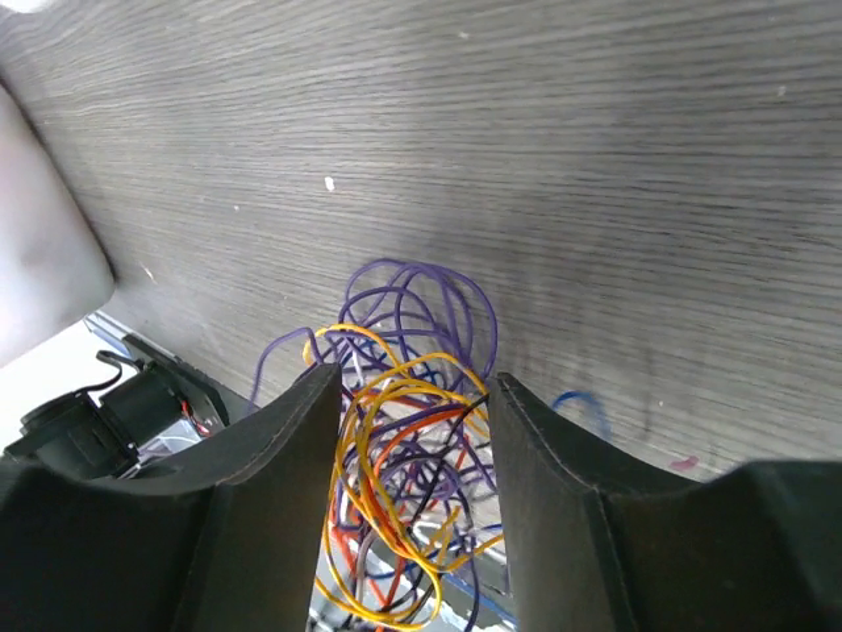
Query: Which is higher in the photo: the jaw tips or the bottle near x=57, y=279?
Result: The bottle near x=57, y=279 is higher in the photo.
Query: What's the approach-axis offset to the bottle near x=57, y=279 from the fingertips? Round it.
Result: 21 cm.
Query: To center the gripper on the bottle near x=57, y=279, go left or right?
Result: My answer: left.
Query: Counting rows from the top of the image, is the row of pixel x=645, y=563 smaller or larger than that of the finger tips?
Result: The row number is larger for pixel x=645, y=563.
